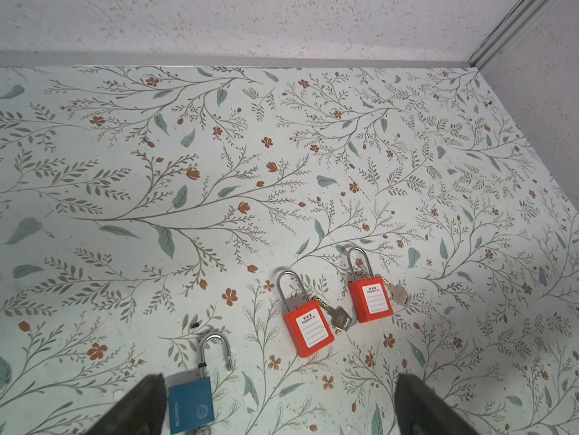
Which side of the gripper, from the camera's view, would an incorrect description put the red padlock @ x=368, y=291 on, left or right? Answer: left
To separate the red padlock from the gripper, is it good advice to move the red padlock toward the camera image's left? Answer: no
